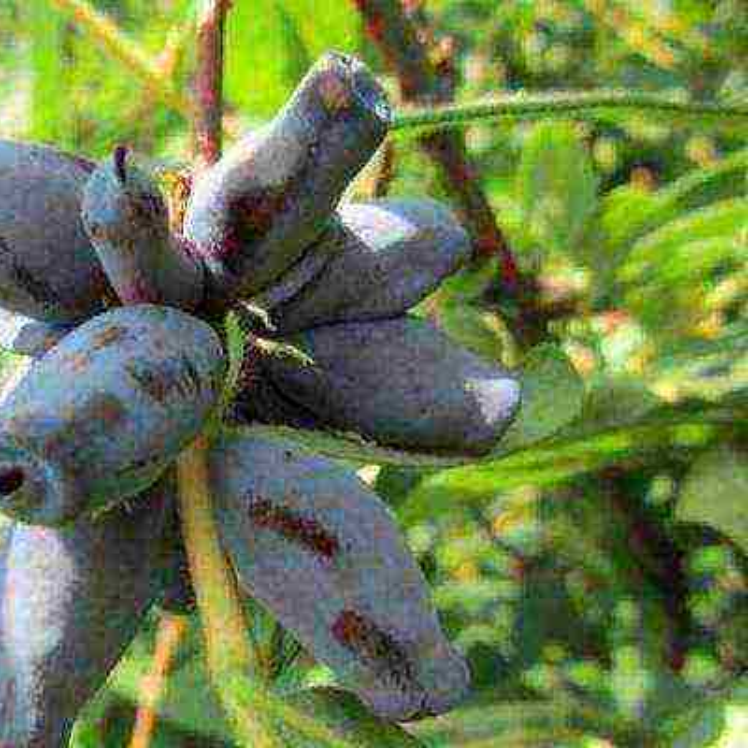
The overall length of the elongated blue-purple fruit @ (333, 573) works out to 2cm.
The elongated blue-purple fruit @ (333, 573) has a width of 1cm.
